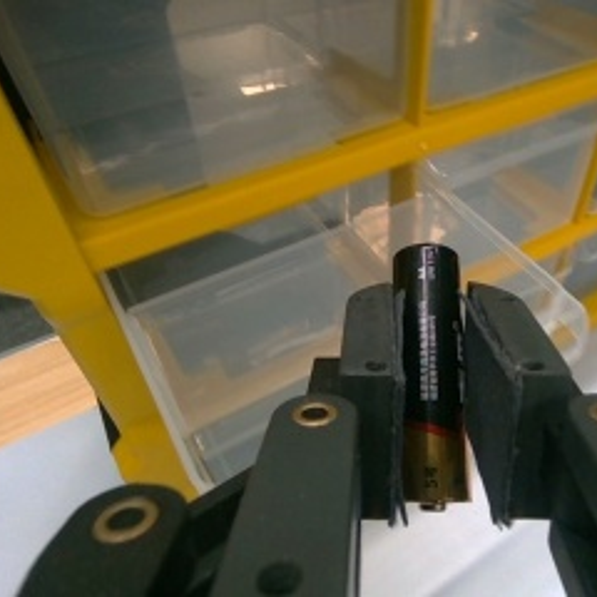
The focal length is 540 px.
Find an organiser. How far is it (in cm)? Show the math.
Position in the image: (180, 93)
Edges: (26, 106), (399, 106)
Size in pixels = 399 − 26 = 373 px
Physical size ≈ 11.3 cm
Distance from the camera = focal length × physical size / size in pixels = 540 × 11.3 / 373 = 16.4 cm
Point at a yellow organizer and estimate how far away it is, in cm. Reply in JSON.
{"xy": [108, 133], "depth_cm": 14.4}
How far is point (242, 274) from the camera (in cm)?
18.3
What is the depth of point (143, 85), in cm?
14.3
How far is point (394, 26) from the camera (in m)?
0.172
